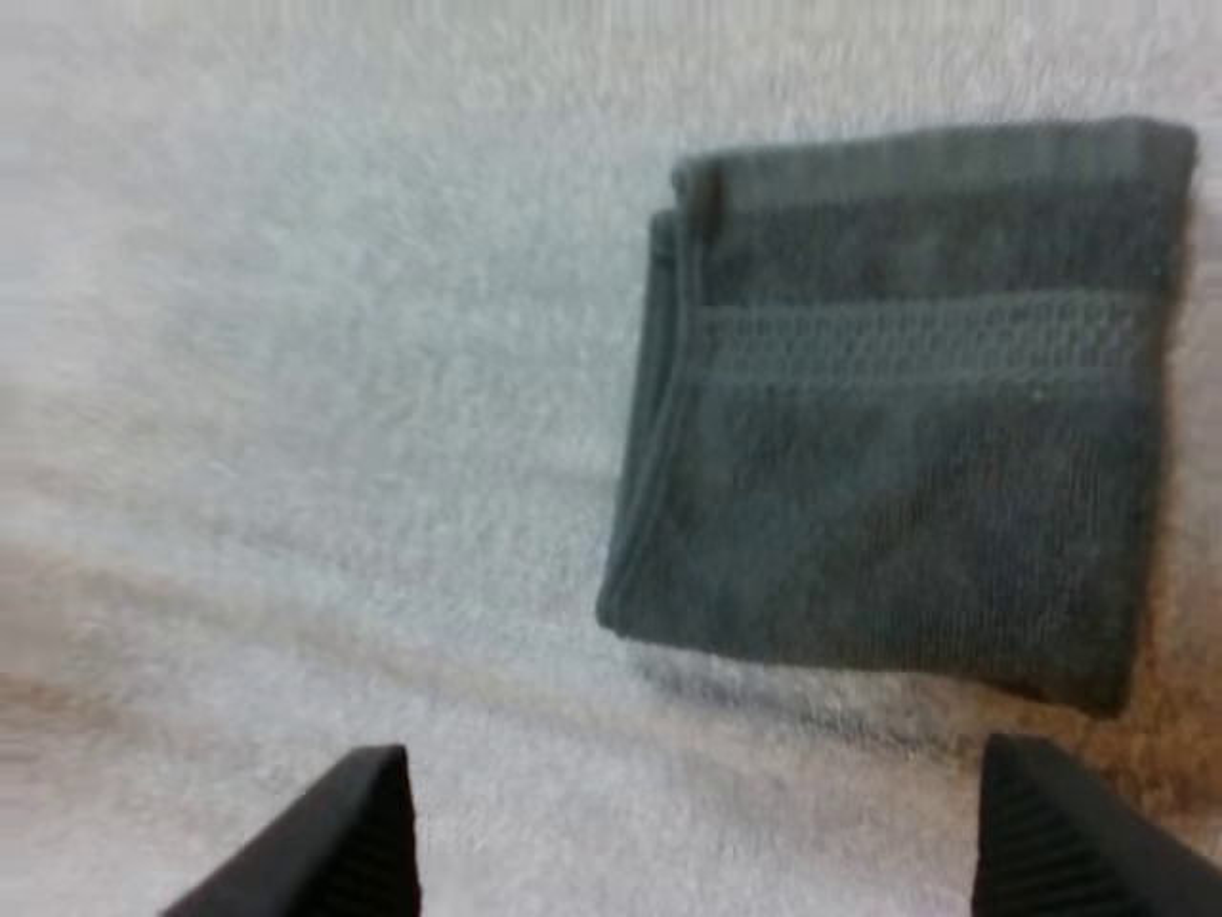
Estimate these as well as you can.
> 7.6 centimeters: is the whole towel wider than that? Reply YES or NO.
YES
